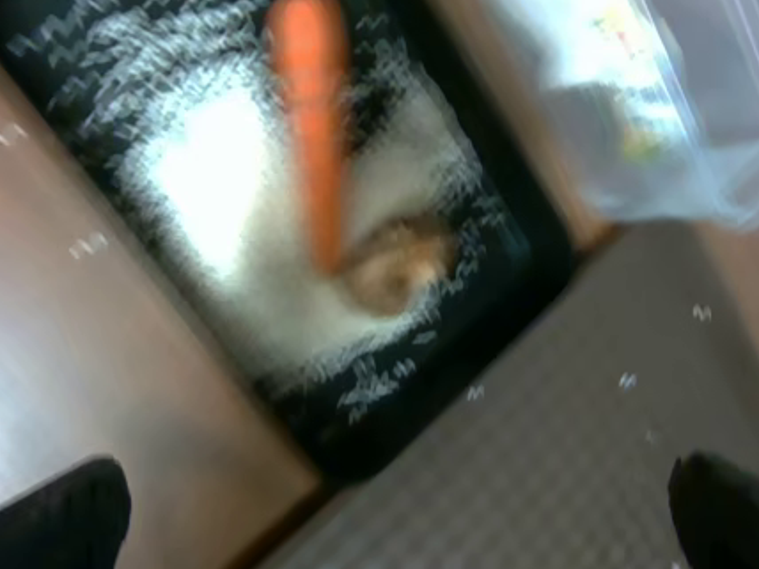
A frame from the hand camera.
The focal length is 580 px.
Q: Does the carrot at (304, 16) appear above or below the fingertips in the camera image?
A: The carrot at (304, 16) appears above the fingertips in the camera image.
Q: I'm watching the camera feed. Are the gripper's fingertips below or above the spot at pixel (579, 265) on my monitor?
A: The gripper's fingertips appear below the spot at pixel (579, 265) in the frame.
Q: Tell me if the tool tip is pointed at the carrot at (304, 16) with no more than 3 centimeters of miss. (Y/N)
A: N
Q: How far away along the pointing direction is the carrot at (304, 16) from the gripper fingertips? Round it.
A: The carrot at (304, 16) is 9 inches ahead.
